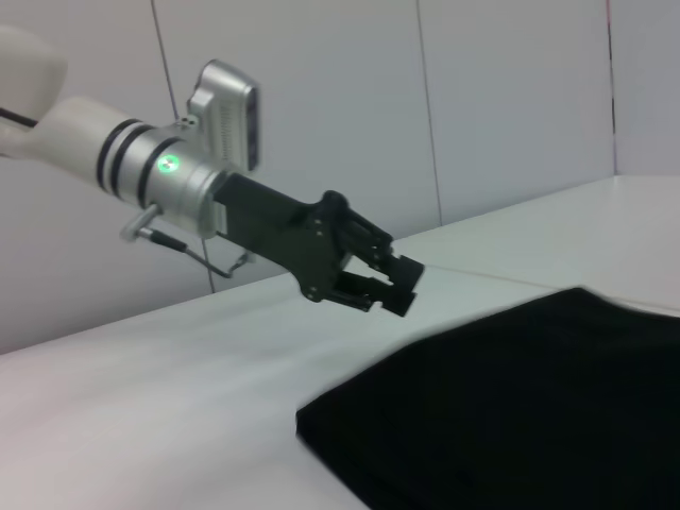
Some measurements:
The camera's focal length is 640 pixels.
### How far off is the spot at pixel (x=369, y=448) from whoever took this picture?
0.385 m.

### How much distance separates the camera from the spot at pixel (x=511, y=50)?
1.050 m.

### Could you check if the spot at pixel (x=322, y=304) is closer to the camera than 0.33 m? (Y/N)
N.

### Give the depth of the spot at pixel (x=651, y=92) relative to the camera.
1.097 m.

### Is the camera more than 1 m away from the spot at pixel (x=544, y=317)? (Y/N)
N.

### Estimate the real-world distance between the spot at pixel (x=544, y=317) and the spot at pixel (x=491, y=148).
0.565 m.

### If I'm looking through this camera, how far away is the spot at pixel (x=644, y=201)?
0.971 m.

